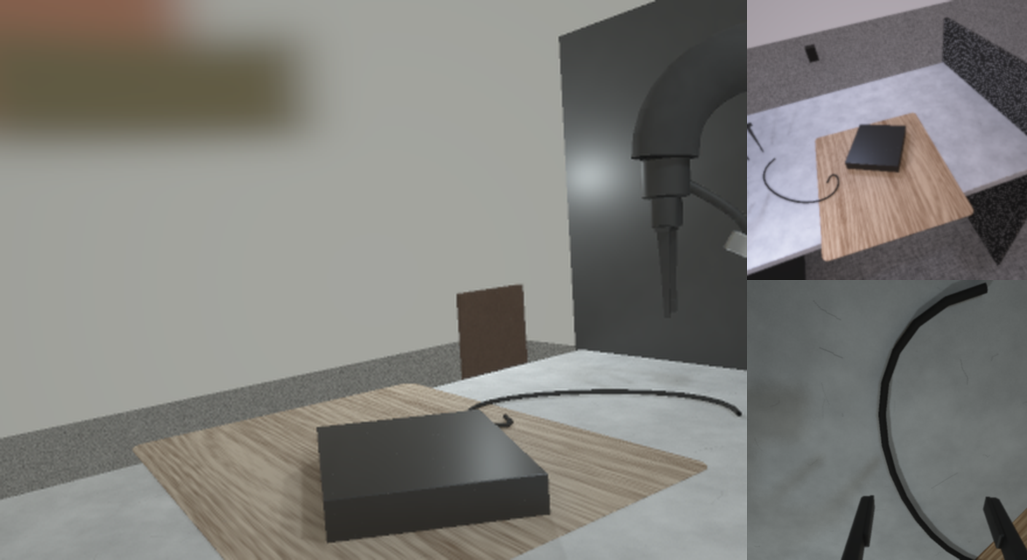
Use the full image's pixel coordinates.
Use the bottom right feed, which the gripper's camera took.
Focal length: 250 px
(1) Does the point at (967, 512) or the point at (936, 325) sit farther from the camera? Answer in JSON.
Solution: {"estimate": "point at (967, 512)"}
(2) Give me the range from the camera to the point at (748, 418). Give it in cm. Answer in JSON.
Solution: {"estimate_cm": 21.8}
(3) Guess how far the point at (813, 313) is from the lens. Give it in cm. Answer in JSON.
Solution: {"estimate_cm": 17.4}
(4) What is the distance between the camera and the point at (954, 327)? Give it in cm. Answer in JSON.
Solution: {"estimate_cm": 17.2}
